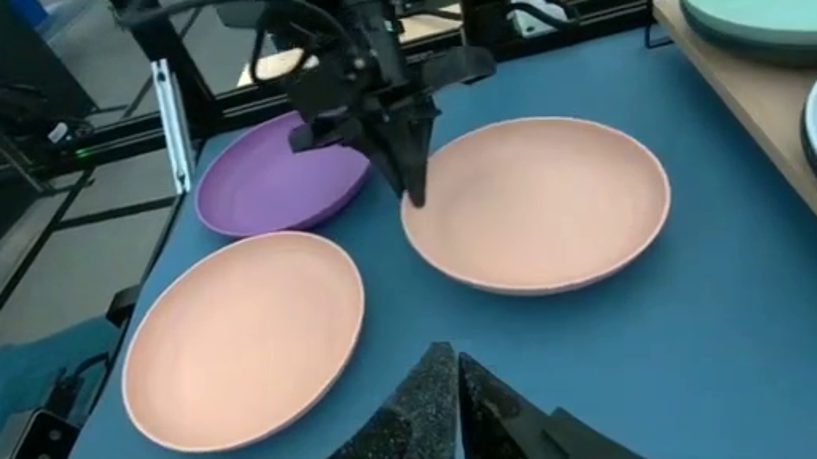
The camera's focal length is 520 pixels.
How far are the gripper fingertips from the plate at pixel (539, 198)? Approximately 32.7 cm
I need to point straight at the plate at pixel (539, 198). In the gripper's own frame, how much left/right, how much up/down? Right: 10.1 cm, then down: 3.2 cm
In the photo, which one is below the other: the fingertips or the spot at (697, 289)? The fingertips
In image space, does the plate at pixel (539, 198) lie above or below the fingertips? Above
